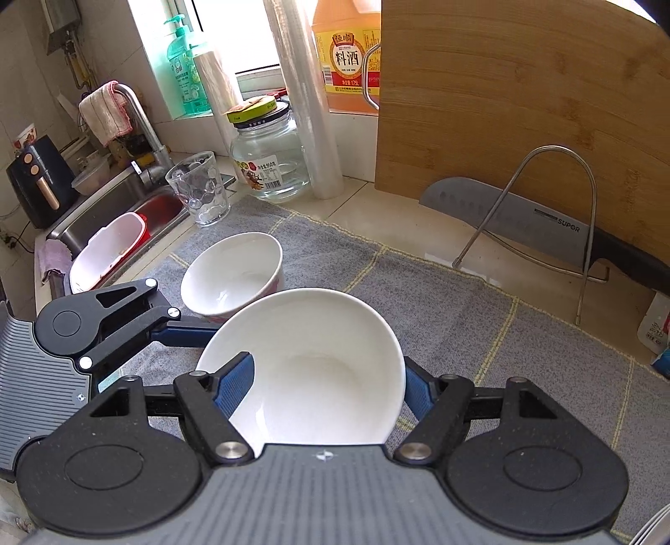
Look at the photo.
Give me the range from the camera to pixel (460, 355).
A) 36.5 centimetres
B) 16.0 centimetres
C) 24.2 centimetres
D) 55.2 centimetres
C
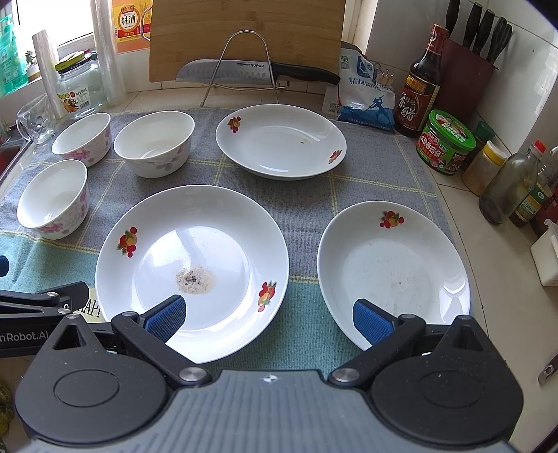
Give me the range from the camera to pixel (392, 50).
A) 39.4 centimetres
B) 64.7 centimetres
A
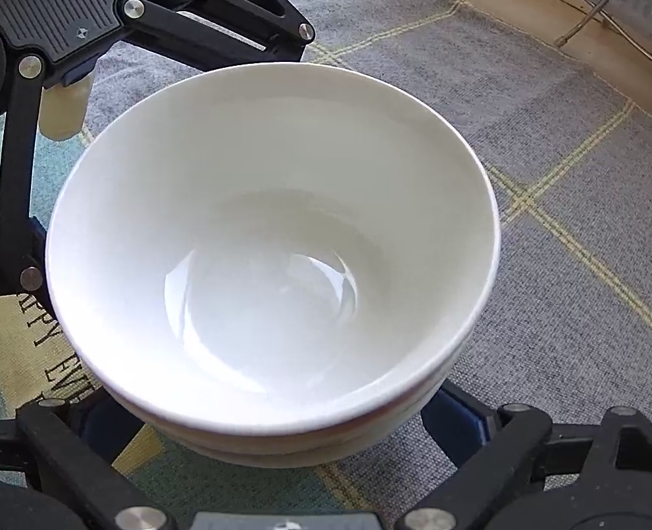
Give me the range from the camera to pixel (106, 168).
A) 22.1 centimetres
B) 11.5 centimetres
B
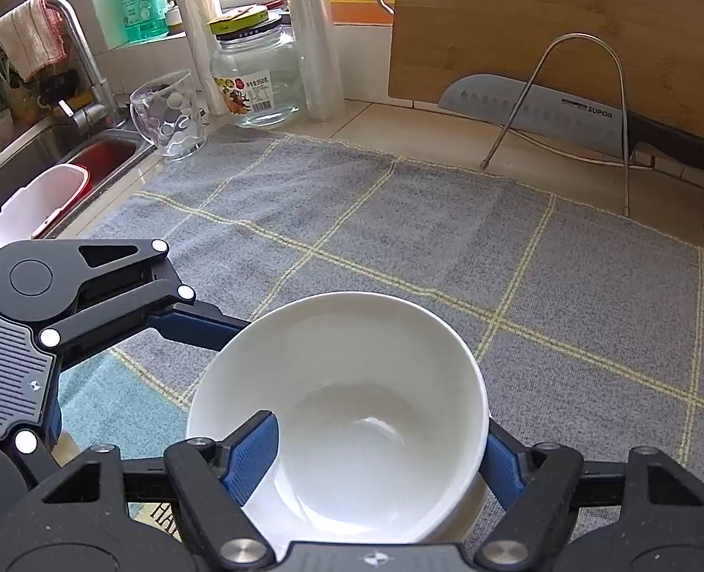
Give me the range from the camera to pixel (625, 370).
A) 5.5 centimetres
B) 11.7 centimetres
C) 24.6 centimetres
C
